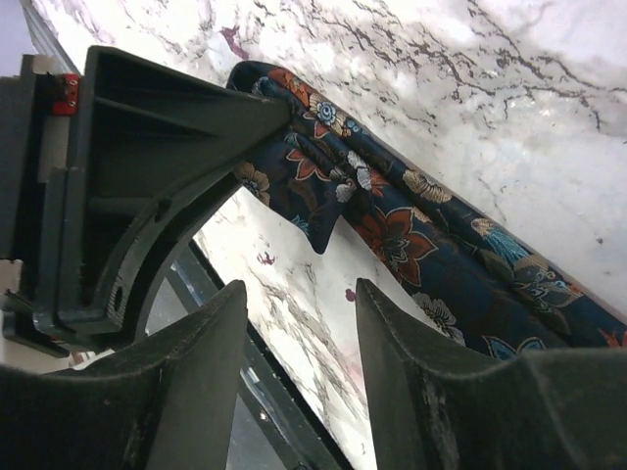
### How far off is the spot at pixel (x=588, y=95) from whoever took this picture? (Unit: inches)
3.7 inches

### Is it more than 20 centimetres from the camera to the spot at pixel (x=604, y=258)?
No

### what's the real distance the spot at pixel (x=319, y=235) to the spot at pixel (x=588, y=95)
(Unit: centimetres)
10.1 centimetres

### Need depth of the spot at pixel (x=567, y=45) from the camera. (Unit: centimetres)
9.4 centimetres

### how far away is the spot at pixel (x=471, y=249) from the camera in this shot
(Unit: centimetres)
13.1 centimetres

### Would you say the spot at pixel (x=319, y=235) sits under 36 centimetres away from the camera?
Yes

